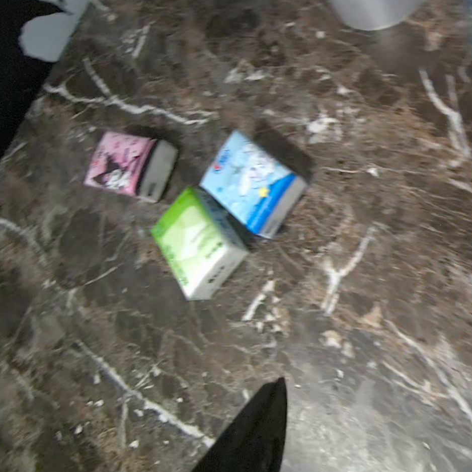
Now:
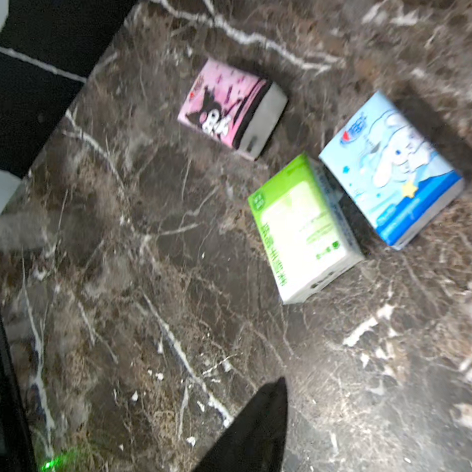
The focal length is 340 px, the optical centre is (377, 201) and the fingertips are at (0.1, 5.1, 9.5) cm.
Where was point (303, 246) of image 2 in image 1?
[196, 252]
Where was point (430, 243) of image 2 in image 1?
[292, 228]
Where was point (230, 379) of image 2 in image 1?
[160, 381]
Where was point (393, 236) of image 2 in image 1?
[257, 227]
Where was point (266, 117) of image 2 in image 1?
[161, 166]
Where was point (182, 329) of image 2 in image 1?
[115, 356]
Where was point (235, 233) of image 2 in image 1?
[149, 264]
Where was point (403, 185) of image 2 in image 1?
[259, 190]
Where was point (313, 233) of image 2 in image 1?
[202, 241]
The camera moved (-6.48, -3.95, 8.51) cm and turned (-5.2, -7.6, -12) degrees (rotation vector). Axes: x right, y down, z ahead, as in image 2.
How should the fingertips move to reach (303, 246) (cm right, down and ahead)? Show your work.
Same point in image 1: (196, 252)
Lens distortion: small
With the camera's turn undone = (196, 252) rotated by (5.2, 7.6, 12) degrees = (248, 187)
Shift in y = 187 − 246 = -59 px
Pixels from centre = 187 − 201 = -14 px
Depth = (focal length × move down − pixels from centre × move ahead) / shift = (340 × (-3.95) − (-14) × 8.51) / (-59) = (-1343 − (-119.14)) / (-59) = -1223.86 / (-59) = 20.7 cm
Right of the camera ≈ -4.5 cm
Down from the camera ≈ 2.5 cm
Offset = (right, down, depth) − fingertips = (-4.5, 2.5, 20.7) − (0.1, 5.1, 9.5) = (-4.6, -2.6, 11.2) cm
Between the fingers? no
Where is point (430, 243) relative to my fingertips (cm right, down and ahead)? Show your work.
Same point in image 1: (292, 228)
Lens distortion: small
With the camera's turn undone = (292, 228) rotated by (5.2, 7.6, 12) degrees = (338, 184)
Shift in x = 338 − 430 = -92 px
Pixels from centre = 338 − 377 = -39 px
Depth = (focal length × move right − pixels from centre × move ahead) / shift = (340 × (-6.48) − (-39) × 8.51) / (-92) = (-2203.2 − (-331.89)) / (-92) = -1871.31 / (-92) = 20.3 cm
Right of the camera ≈ 3.2 cm
Down from the camera ≈ 2.3 cm
Offset = (right, down, depth) − fingertips = (3.2, 2.3, 20.3) − (0.1, 5.1, 9.5) = (3.1, -2.8, 10.8) cm
Between the fingers? no
